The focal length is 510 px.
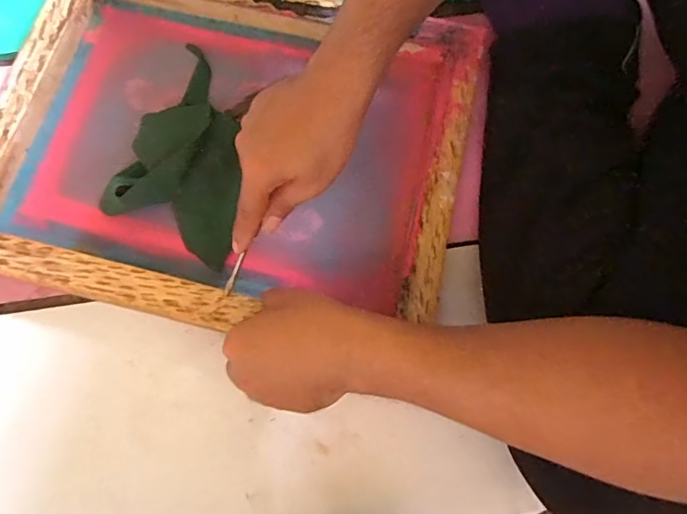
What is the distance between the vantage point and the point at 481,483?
0.458m

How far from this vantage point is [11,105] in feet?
1.556

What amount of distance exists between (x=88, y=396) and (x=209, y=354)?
0.117 metres

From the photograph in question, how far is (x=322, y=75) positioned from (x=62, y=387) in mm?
365

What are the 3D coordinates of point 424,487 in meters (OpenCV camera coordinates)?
(0.068, 0.196, 0.455)

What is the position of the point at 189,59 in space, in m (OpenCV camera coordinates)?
(-0.170, -0.218, 0.534)

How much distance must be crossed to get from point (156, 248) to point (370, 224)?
8.44 inches

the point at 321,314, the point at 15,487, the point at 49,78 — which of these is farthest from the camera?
the point at 49,78

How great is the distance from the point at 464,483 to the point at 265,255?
267 mm

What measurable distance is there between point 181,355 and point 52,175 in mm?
229

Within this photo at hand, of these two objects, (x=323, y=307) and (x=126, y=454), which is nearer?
(x=323, y=307)

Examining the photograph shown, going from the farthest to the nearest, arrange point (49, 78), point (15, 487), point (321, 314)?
point (49, 78)
point (15, 487)
point (321, 314)

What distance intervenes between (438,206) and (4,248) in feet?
1.334

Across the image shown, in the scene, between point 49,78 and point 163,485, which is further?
point 49,78

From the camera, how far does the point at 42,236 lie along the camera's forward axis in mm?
482

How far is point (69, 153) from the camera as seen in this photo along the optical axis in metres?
0.495

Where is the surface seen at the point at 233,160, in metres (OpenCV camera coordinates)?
(-0.110, -0.097, 0.496)

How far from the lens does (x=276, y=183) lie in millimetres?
385

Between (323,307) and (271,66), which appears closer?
(323,307)

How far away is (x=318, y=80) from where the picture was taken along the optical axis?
1.170 feet

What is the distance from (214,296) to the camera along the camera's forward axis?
17.78 inches

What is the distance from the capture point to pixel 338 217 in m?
0.517

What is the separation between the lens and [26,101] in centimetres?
47.9
